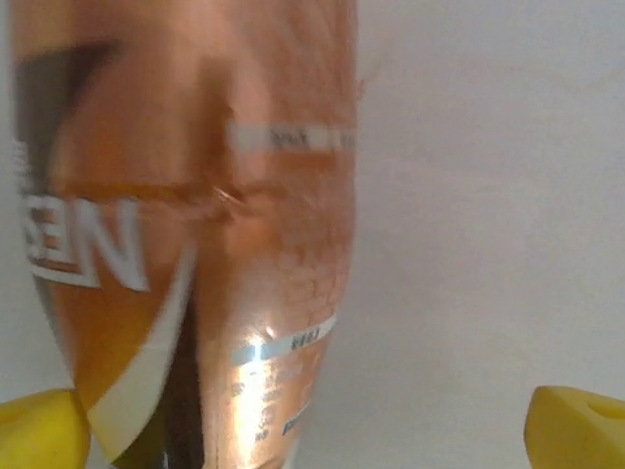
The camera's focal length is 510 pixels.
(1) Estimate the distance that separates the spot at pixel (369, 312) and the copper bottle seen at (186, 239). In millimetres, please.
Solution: roughly 67 mm
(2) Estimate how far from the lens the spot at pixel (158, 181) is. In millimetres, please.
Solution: roughly 72 mm
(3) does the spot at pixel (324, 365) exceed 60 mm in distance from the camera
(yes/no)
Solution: yes
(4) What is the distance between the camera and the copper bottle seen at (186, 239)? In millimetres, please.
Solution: roughly 73 mm
